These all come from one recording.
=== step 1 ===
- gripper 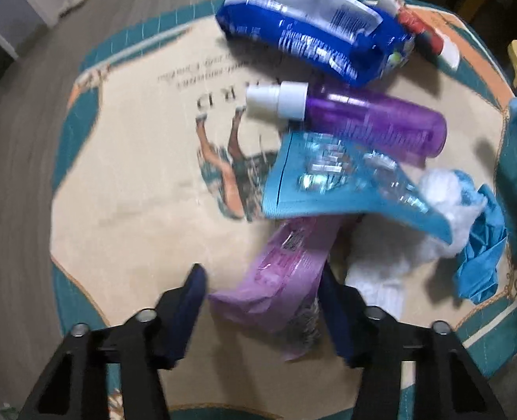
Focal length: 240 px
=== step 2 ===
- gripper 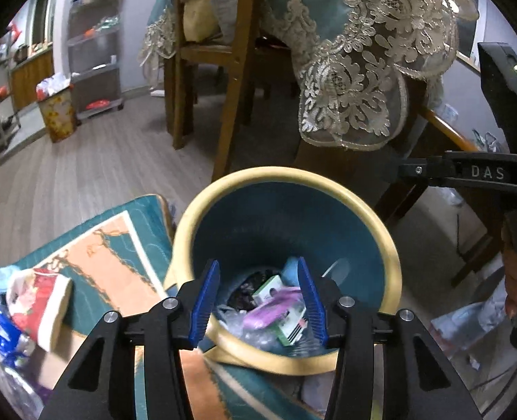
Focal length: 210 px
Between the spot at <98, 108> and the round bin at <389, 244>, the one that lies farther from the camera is the spot at <98, 108>.
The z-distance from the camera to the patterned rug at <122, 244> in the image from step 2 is 20.5 centimeters.
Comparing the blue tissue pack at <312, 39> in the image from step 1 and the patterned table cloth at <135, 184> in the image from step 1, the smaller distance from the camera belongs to the blue tissue pack.
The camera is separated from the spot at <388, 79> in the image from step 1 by 14.9 centimeters.
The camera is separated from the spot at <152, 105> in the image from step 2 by 105.4 centimeters.
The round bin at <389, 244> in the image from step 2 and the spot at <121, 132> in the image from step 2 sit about 110.5 centimeters from each other.
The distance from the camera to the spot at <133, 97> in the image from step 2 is 114.6 centimeters.
